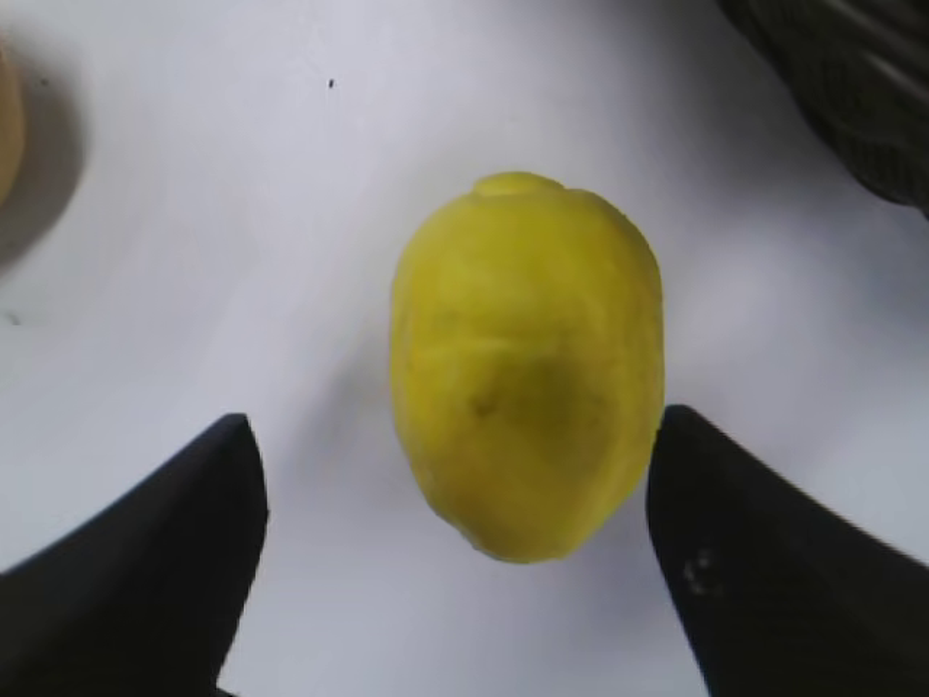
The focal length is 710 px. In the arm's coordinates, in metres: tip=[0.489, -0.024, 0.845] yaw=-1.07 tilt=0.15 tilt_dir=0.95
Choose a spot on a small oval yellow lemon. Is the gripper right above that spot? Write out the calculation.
Small oval yellow lemon: pixel (526, 363)
Going straight down, the gripper lands at: (464, 437)
Gap right in the picture ≈ 0.011 m
Gap up in the picture ≈ 0.014 m
Picture right, in the arm's axes = (cos(yaw), sin(yaw)) = (cos(-1.07), sin(-1.07)) = (0.480, -0.877)
Picture up, in the arm's axes = (-sin(yaw), cos(yaw)) = (0.877, 0.480)
Move = gap right × picture right + gap up × picture up = 0.011 × (0.480, -0.877) + 0.014 × (0.877, 0.480) = (0.018, -0.003) m
New position = tip + move = (0.489, -0.024) + (0.018, -0.003) = (0.507, -0.027) m
Length of the move = √(0.018² + (-0.003)²) = 0.018 m
Lined up (within 0.02 m)? 0.018 < 0.02, so yes
